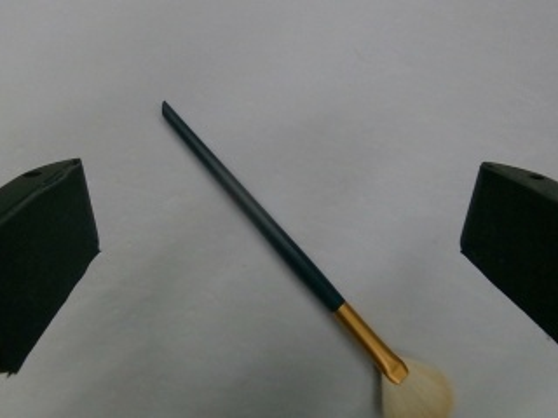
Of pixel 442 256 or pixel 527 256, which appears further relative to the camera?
pixel 442 256

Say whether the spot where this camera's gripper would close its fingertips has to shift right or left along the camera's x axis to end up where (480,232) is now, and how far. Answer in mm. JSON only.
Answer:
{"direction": "right", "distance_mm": 48}

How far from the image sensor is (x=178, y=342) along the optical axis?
14.3 centimetres

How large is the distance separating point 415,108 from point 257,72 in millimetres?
73

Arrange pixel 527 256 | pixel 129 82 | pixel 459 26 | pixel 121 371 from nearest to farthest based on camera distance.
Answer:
pixel 527 256 → pixel 121 371 → pixel 129 82 → pixel 459 26

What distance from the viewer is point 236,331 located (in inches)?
5.75

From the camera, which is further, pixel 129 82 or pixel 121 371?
pixel 129 82

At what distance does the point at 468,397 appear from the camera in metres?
0.15

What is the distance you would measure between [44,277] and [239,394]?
0.10 meters

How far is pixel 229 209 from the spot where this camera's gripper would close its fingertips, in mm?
51

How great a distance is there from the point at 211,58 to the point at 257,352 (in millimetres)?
125

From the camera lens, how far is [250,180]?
0.16 meters

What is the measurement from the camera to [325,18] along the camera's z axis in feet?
0.57

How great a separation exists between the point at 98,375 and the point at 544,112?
0.725ft

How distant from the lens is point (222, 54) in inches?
6.53

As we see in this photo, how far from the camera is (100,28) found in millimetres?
161

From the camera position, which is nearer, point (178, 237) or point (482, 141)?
point (178, 237)

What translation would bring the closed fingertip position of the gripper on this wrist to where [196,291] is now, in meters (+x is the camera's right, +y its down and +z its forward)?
(-0.031, 0.037, 0.039)

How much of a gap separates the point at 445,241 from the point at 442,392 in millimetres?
60

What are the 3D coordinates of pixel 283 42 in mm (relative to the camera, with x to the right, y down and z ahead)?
(2, -75, 170)

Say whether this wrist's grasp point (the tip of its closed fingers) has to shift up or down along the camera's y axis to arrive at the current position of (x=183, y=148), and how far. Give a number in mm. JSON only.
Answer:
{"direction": "up", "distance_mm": 21}

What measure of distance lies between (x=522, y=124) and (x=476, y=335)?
0.10 m

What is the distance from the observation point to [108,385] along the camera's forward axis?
0.448 feet

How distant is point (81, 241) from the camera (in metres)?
0.08

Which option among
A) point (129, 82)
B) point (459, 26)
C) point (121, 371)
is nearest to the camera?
point (121, 371)

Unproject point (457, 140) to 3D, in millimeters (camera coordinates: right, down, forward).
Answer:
(79, -31, 172)

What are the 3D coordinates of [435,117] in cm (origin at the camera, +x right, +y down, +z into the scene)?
(6.9, -4.1, 17.2)
